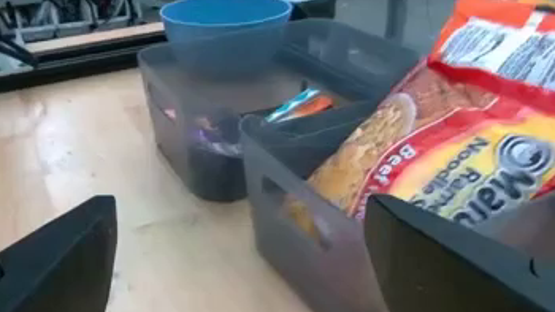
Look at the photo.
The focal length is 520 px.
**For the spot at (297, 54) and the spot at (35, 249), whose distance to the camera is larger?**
spot at (297, 54)

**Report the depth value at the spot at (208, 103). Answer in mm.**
338

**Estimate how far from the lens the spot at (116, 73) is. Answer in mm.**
593

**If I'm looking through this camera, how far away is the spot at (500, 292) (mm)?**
73

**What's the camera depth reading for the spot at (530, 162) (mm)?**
257

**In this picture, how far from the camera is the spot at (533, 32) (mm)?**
307

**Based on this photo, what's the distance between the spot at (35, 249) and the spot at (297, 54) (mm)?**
471

